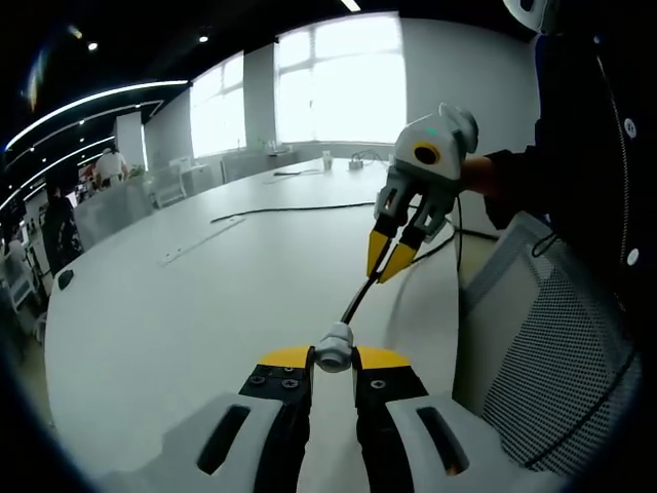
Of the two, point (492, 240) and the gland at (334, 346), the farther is point (492, 240).
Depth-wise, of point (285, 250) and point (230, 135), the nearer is point (285, 250).
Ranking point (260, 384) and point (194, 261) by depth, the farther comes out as point (194, 261).
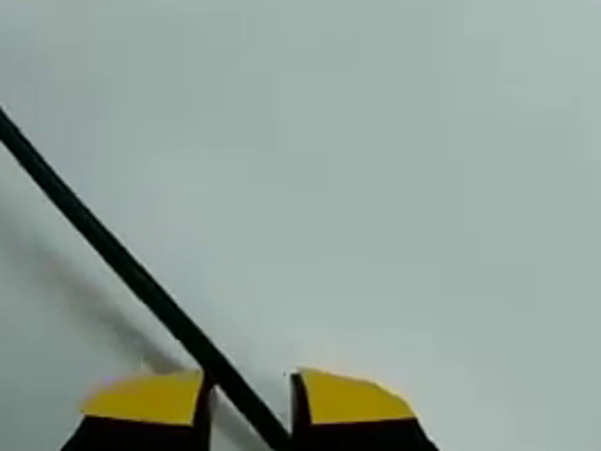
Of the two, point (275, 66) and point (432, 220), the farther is point (275, 66).
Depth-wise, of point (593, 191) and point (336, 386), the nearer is point (336, 386).
